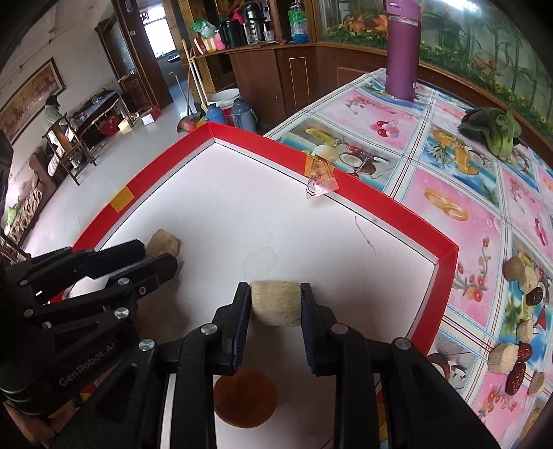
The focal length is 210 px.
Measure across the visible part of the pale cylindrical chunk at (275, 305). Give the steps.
Actual size ≈ 2.5 cm
Opposite edges: (275, 280), (275, 326)
Size in pixels = 326 - 280 = 46 px
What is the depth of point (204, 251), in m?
0.151
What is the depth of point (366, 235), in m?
0.147
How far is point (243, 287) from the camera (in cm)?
11.0
